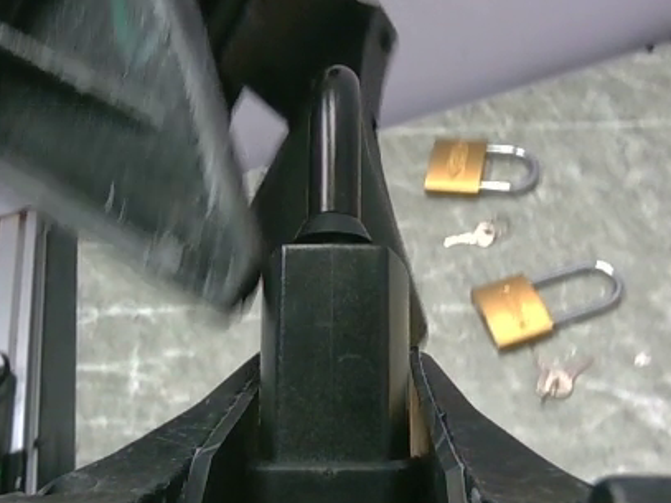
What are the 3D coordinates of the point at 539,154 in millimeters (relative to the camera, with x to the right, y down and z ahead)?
(194, -92, 612)

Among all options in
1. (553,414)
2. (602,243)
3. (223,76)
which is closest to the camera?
(223,76)

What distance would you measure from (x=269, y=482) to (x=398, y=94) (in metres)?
0.632

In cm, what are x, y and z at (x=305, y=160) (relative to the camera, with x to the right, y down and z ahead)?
(-0.9, -2.9, 21.0)

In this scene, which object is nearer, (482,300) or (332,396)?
(332,396)

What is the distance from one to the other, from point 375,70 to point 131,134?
5.00 inches

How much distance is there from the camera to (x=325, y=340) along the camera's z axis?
10.3 centimetres

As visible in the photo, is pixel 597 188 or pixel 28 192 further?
pixel 597 188

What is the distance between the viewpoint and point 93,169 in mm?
118

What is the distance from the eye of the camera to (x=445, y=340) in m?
0.504

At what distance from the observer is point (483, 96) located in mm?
722

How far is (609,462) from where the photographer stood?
42.0 cm

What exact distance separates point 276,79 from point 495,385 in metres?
0.333

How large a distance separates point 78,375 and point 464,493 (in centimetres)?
54.1

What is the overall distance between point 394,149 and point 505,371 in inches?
10.65

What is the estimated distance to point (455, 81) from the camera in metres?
0.696

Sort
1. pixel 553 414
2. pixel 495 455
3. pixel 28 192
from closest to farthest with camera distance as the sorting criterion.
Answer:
pixel 495 455 → pixel 28 192 → pixel 553 414

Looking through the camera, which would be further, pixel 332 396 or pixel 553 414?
pixel 553 414

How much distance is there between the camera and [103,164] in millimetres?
117

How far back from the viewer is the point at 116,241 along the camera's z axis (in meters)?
0.112

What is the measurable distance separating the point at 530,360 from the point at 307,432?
414 mm

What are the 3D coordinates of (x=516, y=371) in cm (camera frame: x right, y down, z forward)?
(13.6, 9.0, 47.5)

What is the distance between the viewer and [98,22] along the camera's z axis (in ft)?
0.403
